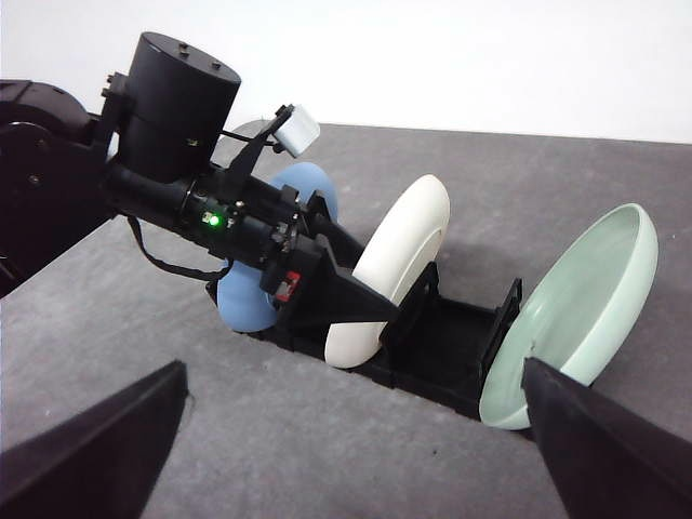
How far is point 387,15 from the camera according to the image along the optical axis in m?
0.77

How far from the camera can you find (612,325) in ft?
0.94

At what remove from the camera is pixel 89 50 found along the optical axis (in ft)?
4.33

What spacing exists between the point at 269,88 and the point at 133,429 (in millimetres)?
1016

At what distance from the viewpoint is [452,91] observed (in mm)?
793

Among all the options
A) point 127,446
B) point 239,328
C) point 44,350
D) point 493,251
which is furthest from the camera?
point 44,350

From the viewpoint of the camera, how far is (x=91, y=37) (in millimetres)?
1268

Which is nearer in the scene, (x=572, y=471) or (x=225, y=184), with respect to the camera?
(x=572, y=471)

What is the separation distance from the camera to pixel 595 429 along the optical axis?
9.0 cm

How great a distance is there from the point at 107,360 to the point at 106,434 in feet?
2.01

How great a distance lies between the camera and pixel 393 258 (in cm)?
36.1

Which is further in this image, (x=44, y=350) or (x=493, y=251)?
(x=44, y=350)

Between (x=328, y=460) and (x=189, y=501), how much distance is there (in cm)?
13.1

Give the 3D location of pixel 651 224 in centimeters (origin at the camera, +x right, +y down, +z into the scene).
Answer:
(19.6, -2.2, 32.6)

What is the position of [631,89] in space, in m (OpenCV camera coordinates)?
(0.361, -0.220, 0.641)

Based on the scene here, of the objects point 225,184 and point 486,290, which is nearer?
point 225,184

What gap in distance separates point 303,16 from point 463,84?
0.31m

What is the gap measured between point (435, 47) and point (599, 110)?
25.9 centimetres

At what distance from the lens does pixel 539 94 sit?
717mm

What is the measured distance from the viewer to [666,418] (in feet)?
1.28

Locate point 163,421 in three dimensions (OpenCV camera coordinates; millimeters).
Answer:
(-41, 35, 106)

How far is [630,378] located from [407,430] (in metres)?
0.20

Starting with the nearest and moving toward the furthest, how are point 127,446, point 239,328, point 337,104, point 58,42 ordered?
1. point 127,446
2. point 239,328
3. point 337,104
4. point 58,42
